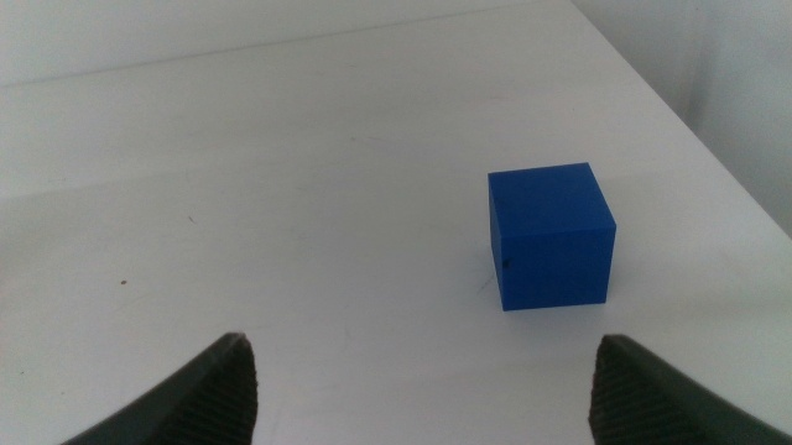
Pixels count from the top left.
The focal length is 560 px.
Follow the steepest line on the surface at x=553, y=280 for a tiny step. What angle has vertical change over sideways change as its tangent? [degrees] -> 90
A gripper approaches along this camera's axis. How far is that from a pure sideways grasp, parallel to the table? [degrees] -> 39
